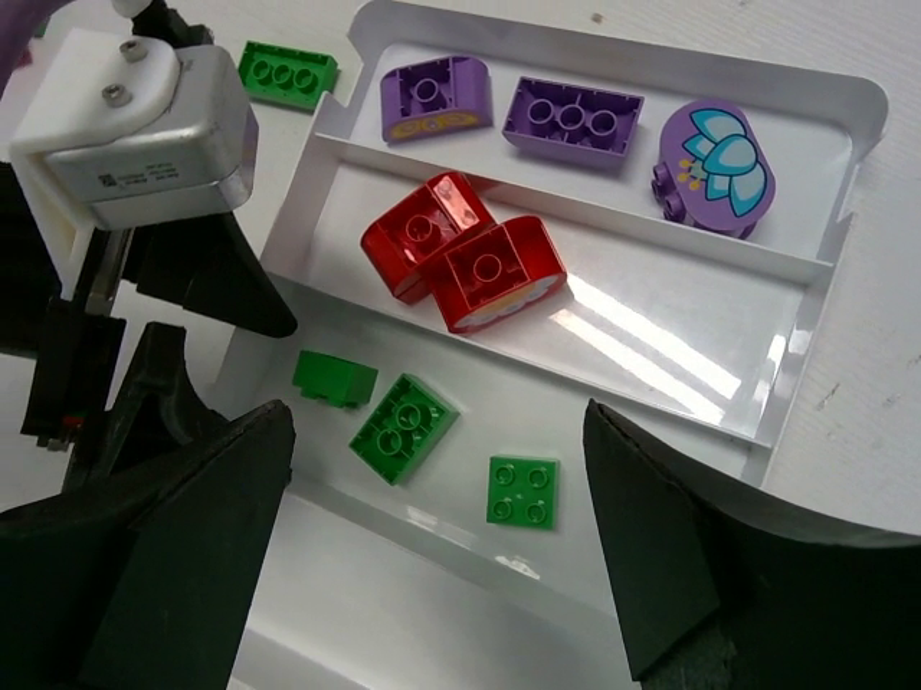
> In the picture, if the red studded plastic brick at x=442, y=212 slid a little to the left, would the sideways gap between the red studded plastic brick at x=442, y=212 and the green brick at x=292, y=78 widen?
no
> Suppose the picture is reflected across a vertical line. Would the green brick at x=292, y=78 then sit to the right or left of the red studded plastic brick at x=442, y=212?
right
